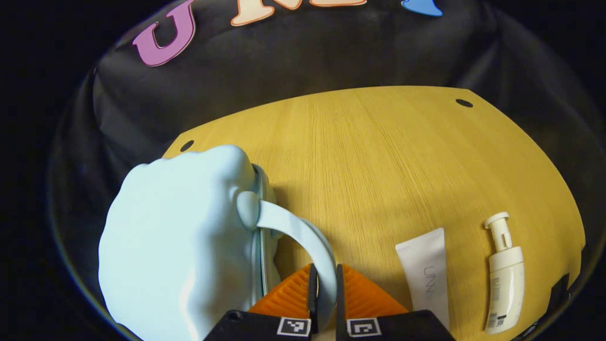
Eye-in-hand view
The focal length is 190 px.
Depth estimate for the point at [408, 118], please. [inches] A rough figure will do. 13 in
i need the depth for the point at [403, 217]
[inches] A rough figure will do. 7 in
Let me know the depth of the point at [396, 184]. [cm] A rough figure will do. 22 cm
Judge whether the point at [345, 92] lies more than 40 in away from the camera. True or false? false
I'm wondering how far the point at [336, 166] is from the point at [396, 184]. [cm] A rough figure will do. 9 cm
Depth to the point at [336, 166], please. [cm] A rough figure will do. 27 cm
